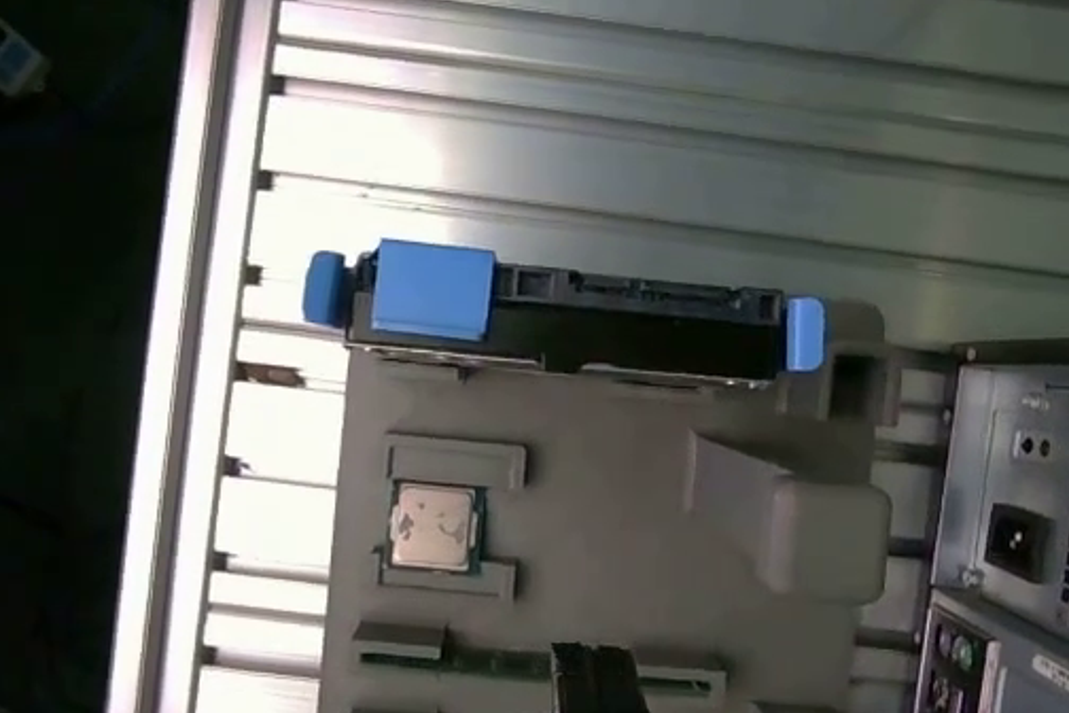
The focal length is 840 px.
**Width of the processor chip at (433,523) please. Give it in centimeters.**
3.4

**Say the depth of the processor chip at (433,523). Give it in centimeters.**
33.2

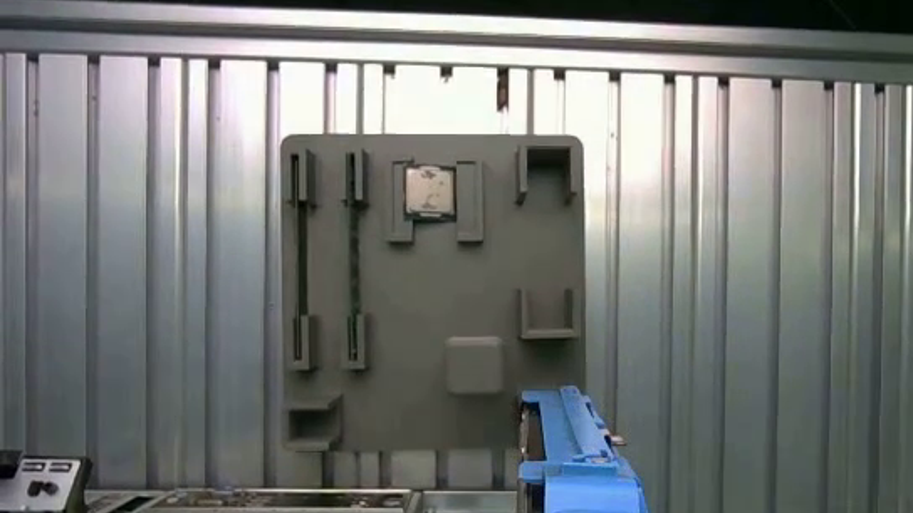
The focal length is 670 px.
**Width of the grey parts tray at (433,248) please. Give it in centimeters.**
19.9

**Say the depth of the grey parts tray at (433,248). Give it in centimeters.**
45.3

